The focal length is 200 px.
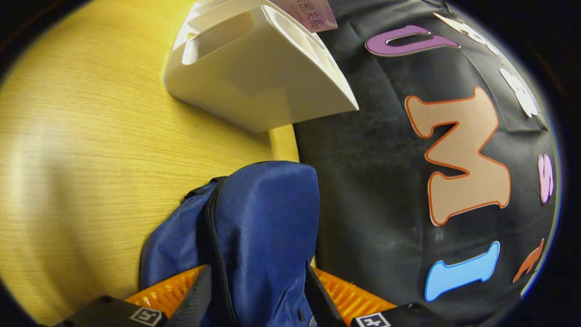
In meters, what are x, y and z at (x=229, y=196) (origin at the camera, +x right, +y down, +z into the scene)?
(-0.047, 0.028, 0.145)

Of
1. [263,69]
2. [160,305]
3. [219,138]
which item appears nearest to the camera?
[160,305]

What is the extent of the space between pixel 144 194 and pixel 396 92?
590 millimetres

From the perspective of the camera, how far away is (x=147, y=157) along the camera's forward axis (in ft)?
0.438

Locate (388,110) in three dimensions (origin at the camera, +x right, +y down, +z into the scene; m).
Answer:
(0.265, -0.170, 0.467)

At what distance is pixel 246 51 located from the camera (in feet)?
0.472

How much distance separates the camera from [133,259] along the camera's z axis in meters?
0.089

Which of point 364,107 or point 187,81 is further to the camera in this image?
point 364,107

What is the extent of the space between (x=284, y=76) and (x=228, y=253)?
0.198m

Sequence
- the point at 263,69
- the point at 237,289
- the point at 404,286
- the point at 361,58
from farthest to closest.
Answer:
the point at 361,58, the point at 404,286, the point at 263,69, the point at 237,289

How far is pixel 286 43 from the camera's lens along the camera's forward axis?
140mm

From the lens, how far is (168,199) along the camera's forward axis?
0.472ft

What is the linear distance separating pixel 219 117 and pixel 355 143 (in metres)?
0.373

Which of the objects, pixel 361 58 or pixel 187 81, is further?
pixel 361 58

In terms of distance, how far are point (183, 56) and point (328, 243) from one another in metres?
0.558

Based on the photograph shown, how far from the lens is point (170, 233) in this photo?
0.363ft

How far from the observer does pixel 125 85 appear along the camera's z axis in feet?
0.381

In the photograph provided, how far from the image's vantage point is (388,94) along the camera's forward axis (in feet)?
1.540

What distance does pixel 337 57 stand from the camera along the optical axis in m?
0.580

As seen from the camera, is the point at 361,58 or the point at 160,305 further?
the point at 361,58

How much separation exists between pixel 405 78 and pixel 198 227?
24.39 inches

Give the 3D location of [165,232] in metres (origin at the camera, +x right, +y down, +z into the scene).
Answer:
(-0.087, 0.053, 0.108)

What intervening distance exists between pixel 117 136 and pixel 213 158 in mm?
124
